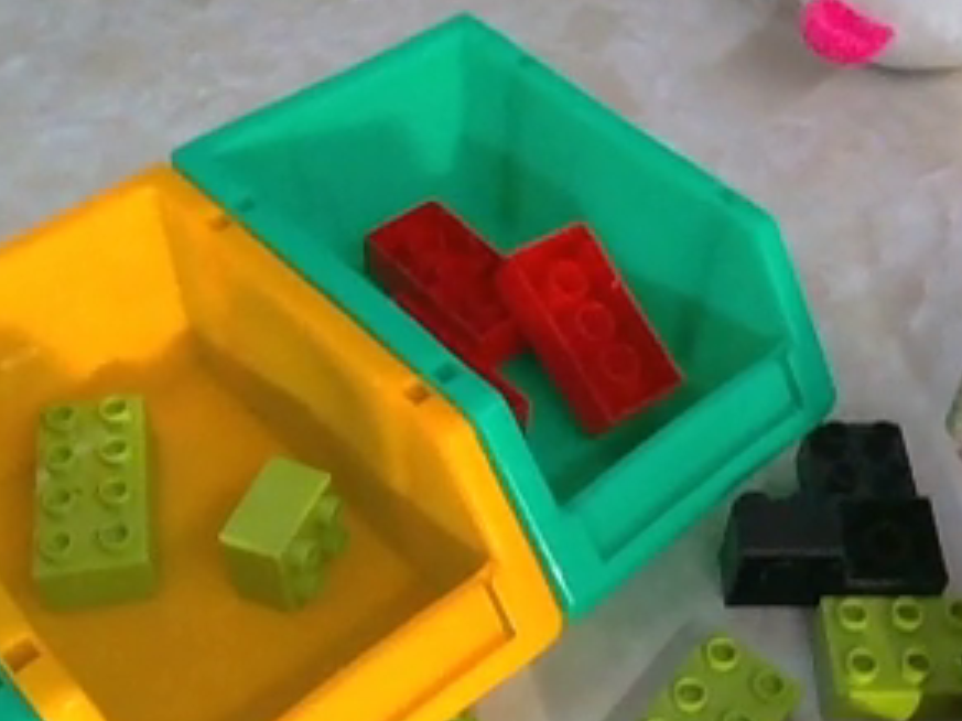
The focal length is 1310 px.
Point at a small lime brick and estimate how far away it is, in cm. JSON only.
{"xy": [97, 557], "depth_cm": 36.9}
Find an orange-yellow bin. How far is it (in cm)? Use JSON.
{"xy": [219, 716], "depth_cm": 36.1}
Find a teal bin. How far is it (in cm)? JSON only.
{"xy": [457, 120], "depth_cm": 46.8}
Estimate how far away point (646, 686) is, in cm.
38.2
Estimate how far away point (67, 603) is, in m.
0.374
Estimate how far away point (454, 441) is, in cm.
33.5
